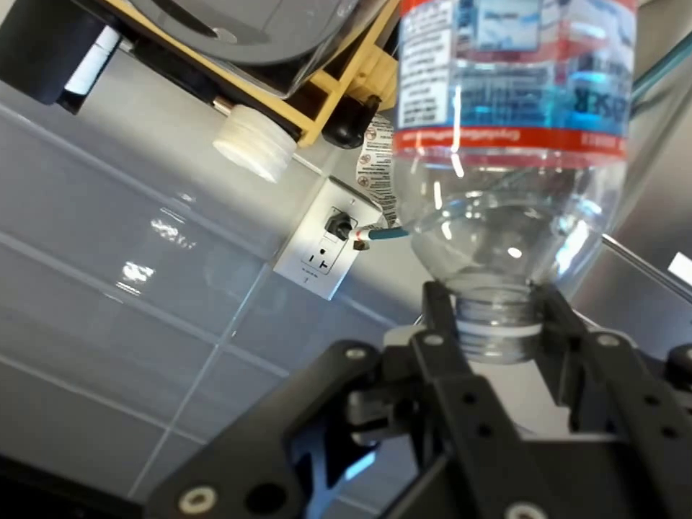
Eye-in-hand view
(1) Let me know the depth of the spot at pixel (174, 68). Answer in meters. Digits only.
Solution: 0.423
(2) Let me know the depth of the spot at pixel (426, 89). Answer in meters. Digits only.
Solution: 0.140
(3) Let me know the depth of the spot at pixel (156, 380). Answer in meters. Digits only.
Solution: 0.549
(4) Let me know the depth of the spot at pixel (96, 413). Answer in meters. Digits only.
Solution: 0.543
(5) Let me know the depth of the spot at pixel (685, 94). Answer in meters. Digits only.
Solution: 0.294
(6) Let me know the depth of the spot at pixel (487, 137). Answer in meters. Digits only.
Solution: 0.134
